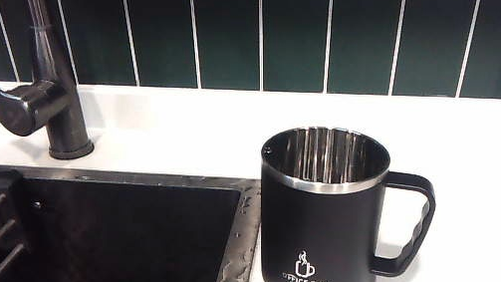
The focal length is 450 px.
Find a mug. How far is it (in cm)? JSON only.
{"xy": [320, 166], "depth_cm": 33.5}
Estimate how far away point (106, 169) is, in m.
0.499
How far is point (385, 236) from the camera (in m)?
0.400
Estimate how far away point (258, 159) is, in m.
0.521
